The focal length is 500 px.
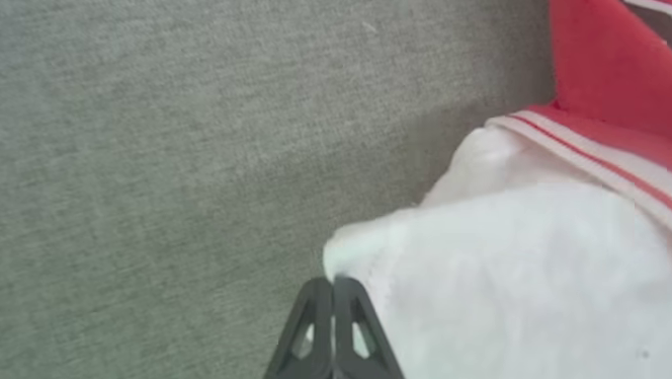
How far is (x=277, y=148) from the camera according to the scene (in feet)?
0.459

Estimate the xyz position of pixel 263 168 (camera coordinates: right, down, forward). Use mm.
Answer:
(-20, -6, 139)

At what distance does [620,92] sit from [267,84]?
3.79 inches

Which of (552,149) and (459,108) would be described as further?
(459,108)

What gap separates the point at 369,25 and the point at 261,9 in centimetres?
3.2

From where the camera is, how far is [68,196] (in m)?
0.126

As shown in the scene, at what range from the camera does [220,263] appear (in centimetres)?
13.4

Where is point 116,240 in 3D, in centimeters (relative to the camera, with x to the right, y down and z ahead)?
(-5.7, 1.3, 12.8)

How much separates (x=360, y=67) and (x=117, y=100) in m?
0.068

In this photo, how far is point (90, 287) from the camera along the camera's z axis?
4.96 inches

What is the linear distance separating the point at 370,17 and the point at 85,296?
111 mm

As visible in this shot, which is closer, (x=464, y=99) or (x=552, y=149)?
(x=552, y=149)

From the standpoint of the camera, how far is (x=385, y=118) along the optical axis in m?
0.148

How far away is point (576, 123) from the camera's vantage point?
0.436 feet

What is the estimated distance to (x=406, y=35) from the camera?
0.152 metres

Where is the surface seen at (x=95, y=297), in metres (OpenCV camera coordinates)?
(-0.061, 0.028, 0.126)

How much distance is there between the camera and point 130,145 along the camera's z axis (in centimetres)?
13.1

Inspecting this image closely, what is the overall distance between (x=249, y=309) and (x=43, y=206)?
58 mm

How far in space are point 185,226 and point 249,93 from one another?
0.132ft

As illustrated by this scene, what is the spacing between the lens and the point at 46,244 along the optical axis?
0.124 metres
